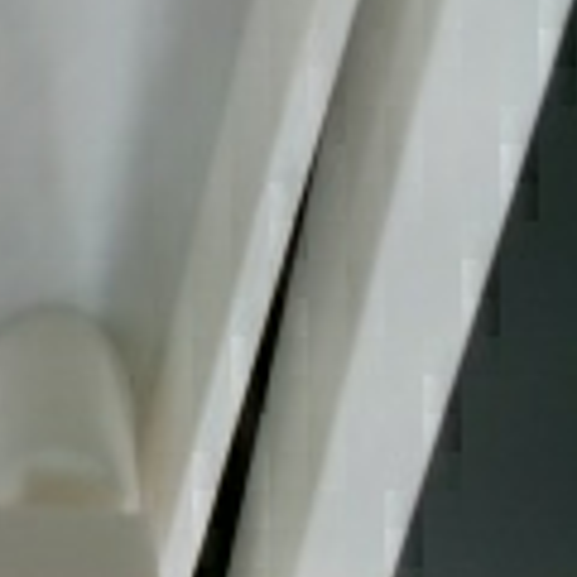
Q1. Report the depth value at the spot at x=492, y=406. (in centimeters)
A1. 21cm

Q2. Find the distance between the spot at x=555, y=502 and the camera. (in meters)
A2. 0.23m

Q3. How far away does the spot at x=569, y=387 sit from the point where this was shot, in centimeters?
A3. 22cm

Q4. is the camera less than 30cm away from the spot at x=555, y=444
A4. Yep

